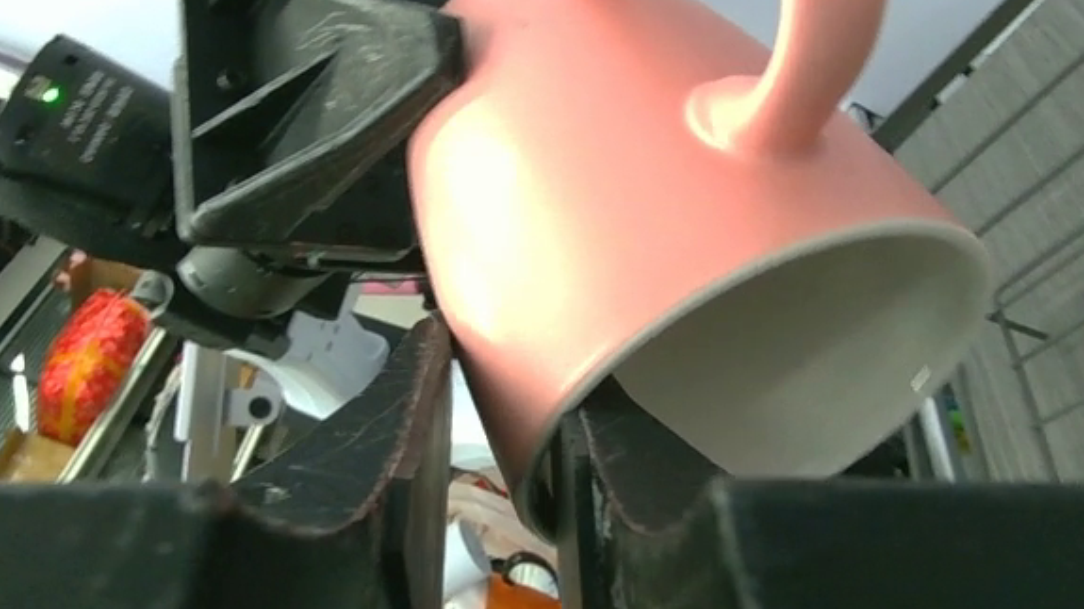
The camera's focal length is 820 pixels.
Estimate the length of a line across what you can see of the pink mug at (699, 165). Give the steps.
True span ≈ 6.9 cm
Edges: (425, 252), (849, 118)
Span in the image = √((849 - 425)² + (252 - 118)²) = 445 px
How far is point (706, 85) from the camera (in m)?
0.120
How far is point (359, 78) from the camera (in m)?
0.159
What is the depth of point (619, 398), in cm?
10.3
